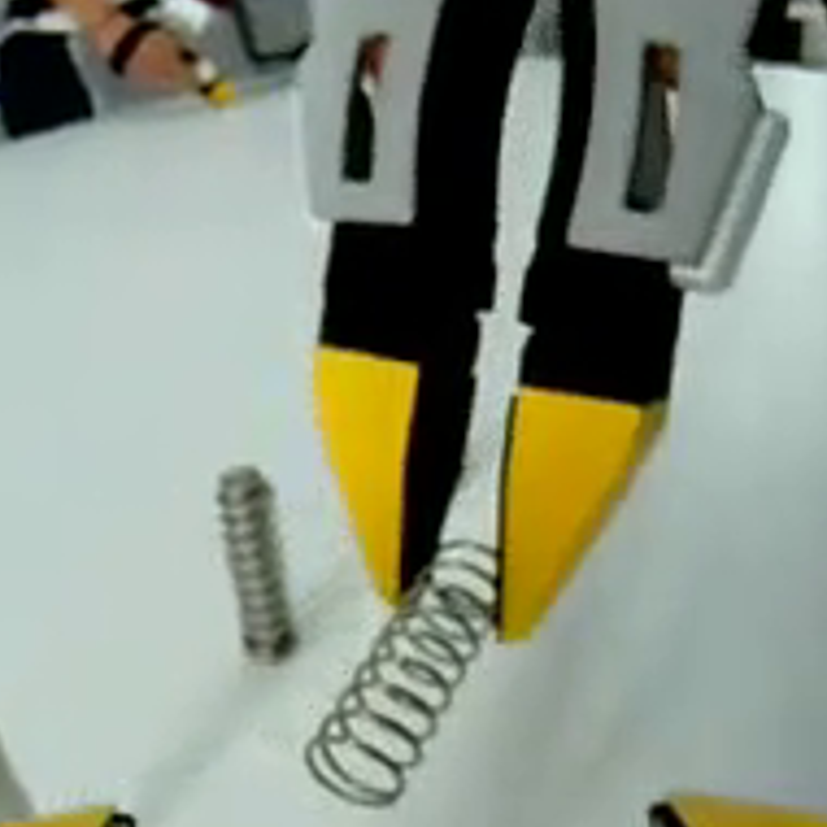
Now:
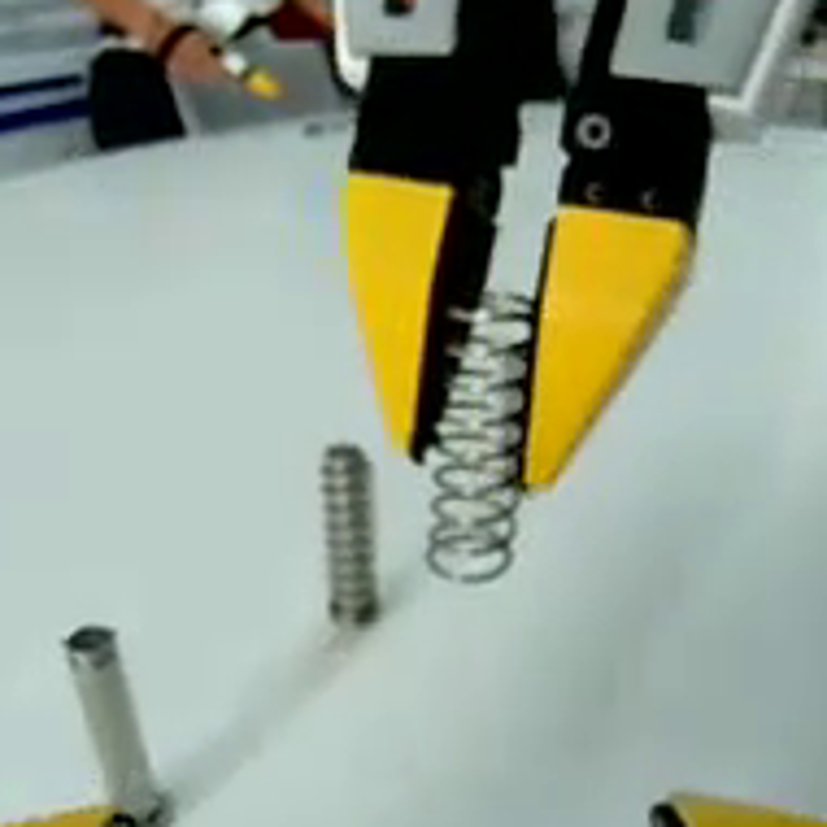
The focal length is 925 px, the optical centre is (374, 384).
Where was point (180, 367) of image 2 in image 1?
[89, 370]
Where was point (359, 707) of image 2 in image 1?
[290, 745]
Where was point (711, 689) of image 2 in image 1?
[670, 695]
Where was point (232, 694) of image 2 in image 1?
[155, 739]
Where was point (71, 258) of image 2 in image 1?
out of view
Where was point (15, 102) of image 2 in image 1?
out of view
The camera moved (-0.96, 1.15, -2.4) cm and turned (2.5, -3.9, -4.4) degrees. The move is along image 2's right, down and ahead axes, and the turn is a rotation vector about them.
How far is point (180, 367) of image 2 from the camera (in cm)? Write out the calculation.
Match in image 1: (89, 370)
Lens distortion: too large to triangulate
Estimated depth ~ 48.8 cm
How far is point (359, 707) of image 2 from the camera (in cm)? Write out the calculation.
Match in image 1: (290, 745)
Lens distortion: too large to triangulate
Estimated depth ~ 24.6 cm
